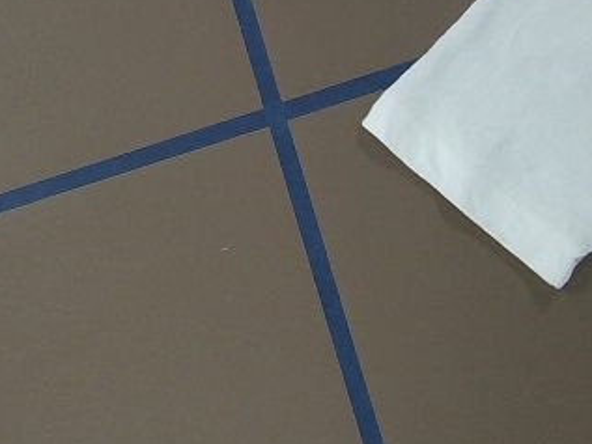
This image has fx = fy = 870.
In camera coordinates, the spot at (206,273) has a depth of 18 in.
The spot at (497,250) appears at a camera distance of 17 in.
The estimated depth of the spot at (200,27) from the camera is 18 in.
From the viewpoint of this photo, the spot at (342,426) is 17 in away.
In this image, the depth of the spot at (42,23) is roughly 18 in.
